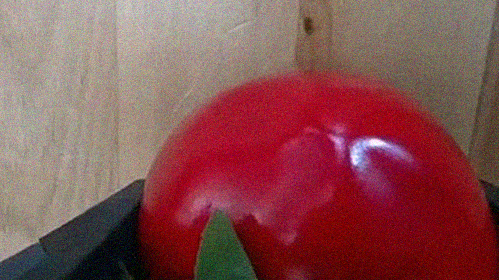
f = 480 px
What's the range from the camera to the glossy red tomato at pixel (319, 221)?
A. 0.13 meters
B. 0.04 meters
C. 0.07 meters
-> C
